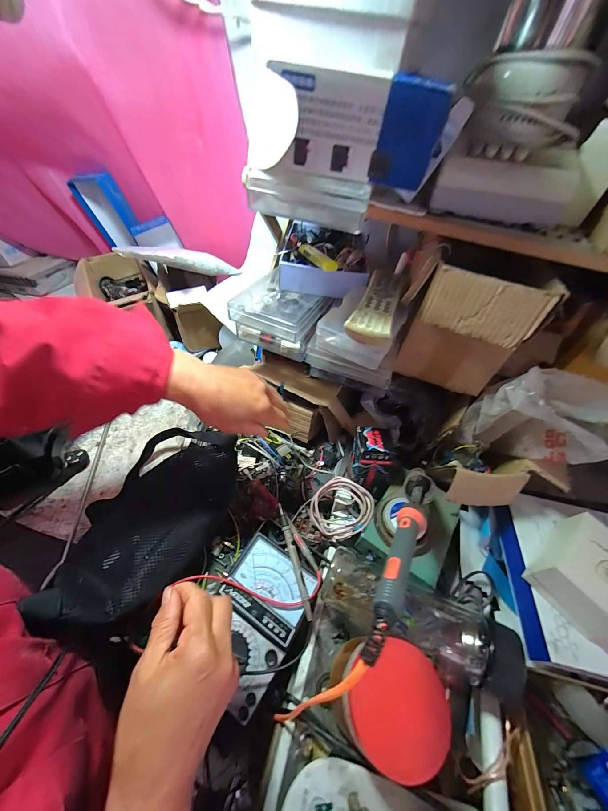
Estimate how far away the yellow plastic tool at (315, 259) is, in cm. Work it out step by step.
Edges: (299, 246), (336, 271)
Real size across the line of sight: about 6.6 cm
Size in the image = sqrt((336 - 299)^2 + (271 - 246)^2) = 45 px
Focal length: about 280 px
Depth = focal length * real size / size in the image = 280 * 6.6 / 45 = 41.1 cm
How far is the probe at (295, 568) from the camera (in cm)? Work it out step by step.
Edges: (280, 504), (310, 621)
Real size across the line of sight: about 16.6 cm
Size in the image = sqrt((310 - 280)^2 + (621 - 504)^2) = 121 px
Depth = focal length * real size / size in the image = 280 * 16.6 / 121 = 38.4 cm
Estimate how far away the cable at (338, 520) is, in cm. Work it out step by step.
Edges: (361, 486), (319, 535)
Real size across the line of sight: about 10.0 cm
Size in the image = sqrt((361 - 319)^2 + (535 - 486)^2) = 65 px
Depth = focal length * real size / size in the image = 280 * 10.0 / 65 = 43.1 cm
